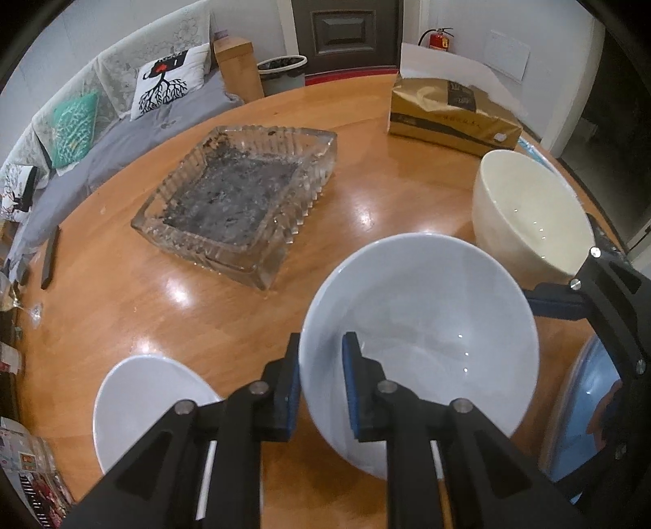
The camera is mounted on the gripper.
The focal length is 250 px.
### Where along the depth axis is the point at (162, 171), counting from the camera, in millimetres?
About 277 mm.

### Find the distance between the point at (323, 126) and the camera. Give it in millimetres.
About 277 mm.

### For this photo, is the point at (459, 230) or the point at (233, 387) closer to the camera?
The point at (233, 387).

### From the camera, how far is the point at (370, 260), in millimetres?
About 122 mm.

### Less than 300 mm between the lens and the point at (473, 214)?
Yes.

